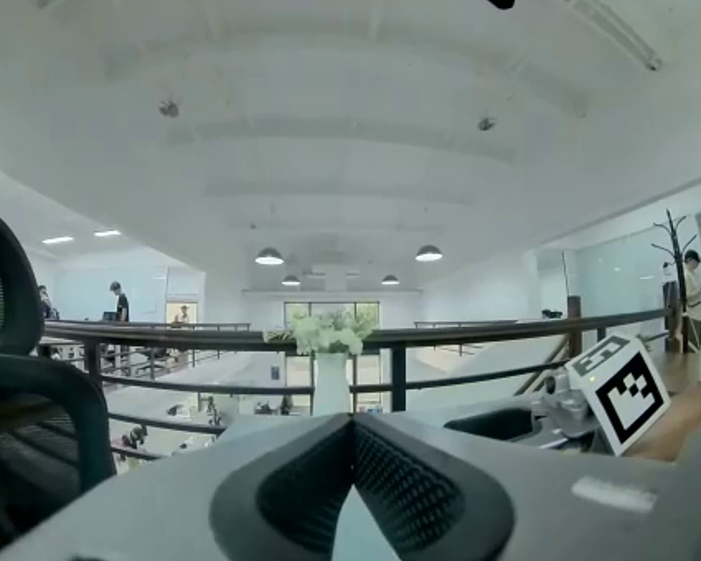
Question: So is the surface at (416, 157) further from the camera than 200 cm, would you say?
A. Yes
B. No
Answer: A.

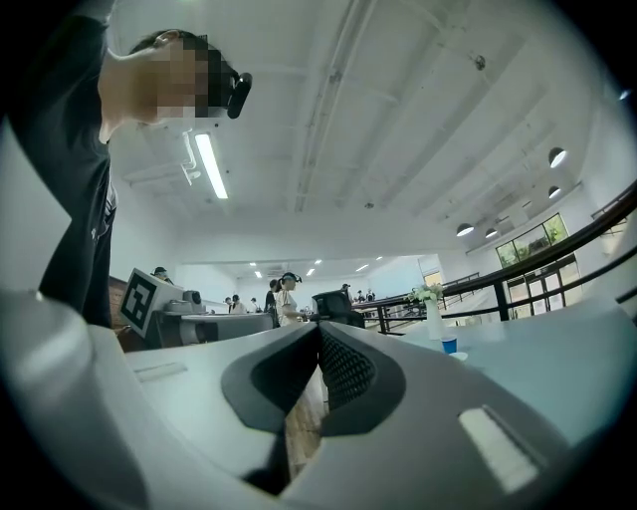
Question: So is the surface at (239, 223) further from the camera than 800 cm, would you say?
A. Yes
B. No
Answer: B.

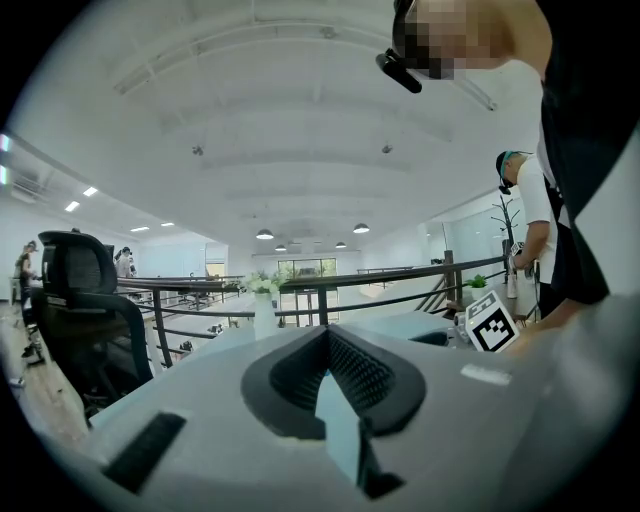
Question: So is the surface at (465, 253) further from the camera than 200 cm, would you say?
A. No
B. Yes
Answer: B.

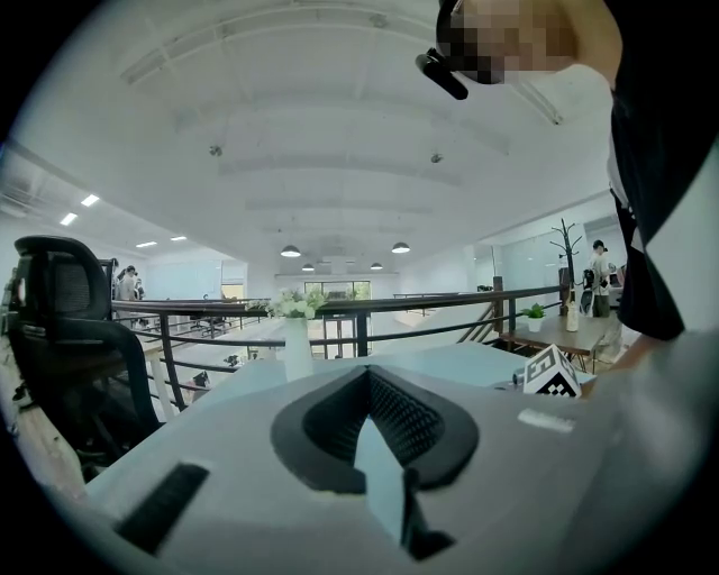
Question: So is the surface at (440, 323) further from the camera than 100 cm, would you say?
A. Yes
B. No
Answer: A.

